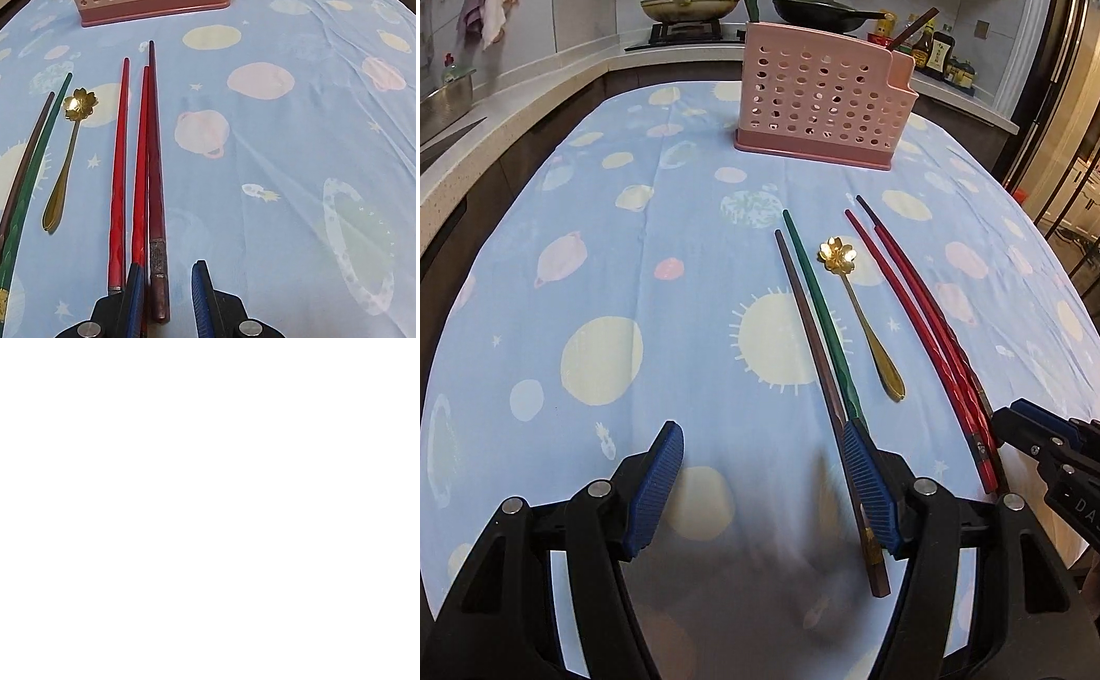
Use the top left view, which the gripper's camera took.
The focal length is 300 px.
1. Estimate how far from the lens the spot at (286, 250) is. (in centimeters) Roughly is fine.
14 cm
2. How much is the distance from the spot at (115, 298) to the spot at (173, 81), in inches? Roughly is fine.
7 in
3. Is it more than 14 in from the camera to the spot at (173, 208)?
no
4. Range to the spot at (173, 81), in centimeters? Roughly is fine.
22 cm
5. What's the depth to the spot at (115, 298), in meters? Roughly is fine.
0.09 m
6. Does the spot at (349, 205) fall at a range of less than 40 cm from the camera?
yes
